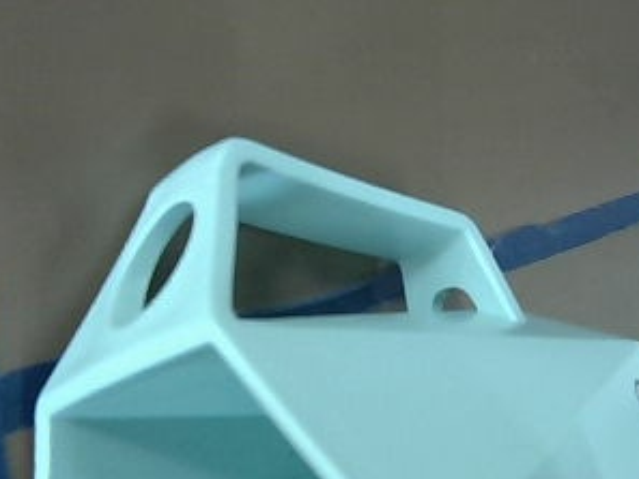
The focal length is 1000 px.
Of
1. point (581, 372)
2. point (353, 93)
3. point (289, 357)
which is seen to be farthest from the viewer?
point (353, 93)

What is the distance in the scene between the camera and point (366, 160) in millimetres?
210

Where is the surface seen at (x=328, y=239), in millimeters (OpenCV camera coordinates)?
(2, 0, 196)

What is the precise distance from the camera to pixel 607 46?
0.904ft

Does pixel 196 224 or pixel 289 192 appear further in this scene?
pixel 289 192

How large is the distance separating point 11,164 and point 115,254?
23mm

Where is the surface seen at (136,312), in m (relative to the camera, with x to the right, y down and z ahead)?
(-0.029, 0.012, 0.159)

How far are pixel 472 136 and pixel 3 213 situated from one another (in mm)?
118

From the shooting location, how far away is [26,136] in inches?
6.17

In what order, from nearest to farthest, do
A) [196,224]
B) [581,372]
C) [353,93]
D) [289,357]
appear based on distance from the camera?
[289,357] → [196,224] → [581,372] → [353,93]

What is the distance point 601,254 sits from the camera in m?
0.285

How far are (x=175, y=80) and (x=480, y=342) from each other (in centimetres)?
6.8

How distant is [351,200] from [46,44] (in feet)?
0.192

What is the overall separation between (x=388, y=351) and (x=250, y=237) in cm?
5.5

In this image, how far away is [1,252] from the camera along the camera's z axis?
155mm

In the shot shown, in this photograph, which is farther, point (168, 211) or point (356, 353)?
point (168, 211)

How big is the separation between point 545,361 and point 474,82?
89mm

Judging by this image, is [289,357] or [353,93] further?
[353,93]

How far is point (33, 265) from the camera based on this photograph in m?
0.159

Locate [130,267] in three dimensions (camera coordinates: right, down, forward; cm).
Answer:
(-3.0, 0.5, 16.3)

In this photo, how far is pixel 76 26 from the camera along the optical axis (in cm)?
16.1

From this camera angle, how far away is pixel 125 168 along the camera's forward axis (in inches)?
6.65

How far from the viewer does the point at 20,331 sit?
158 mm
